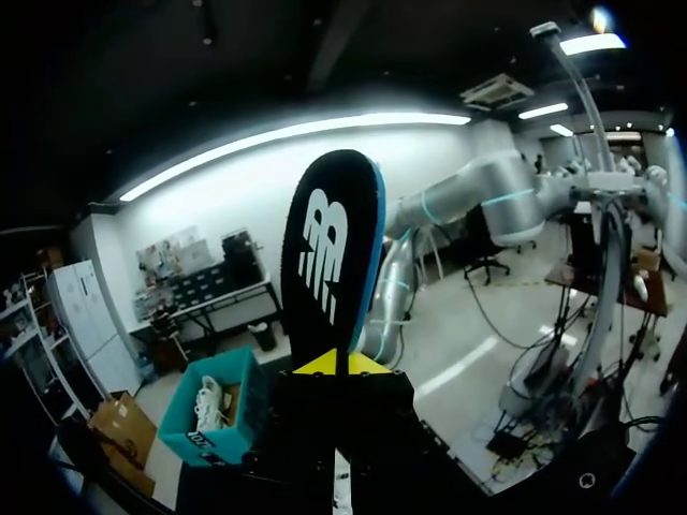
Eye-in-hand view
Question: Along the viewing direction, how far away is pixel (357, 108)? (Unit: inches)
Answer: About 104.5 inches from the camera.

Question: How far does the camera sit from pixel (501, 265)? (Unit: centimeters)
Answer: Depth: 246.1 centimeters.

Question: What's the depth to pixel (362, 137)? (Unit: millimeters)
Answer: Maybe 3181 millimeters.

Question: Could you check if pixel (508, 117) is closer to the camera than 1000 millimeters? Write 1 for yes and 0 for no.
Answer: 0

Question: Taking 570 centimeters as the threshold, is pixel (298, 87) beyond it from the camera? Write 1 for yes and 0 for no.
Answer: 0

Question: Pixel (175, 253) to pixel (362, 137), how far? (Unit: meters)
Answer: The distance is about 3.314 meters.

